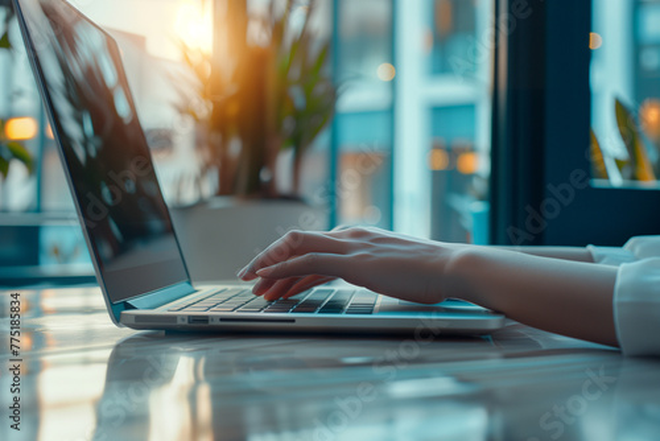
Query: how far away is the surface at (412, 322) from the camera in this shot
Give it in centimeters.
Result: 38.1
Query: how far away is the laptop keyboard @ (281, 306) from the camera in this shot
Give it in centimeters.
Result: 42.2
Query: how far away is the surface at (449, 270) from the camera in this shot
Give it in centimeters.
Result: 40.6
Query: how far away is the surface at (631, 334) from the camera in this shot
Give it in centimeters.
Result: 35.8
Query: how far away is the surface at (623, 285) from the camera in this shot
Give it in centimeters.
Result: 36.6
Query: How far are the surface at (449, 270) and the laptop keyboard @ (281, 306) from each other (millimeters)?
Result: 97
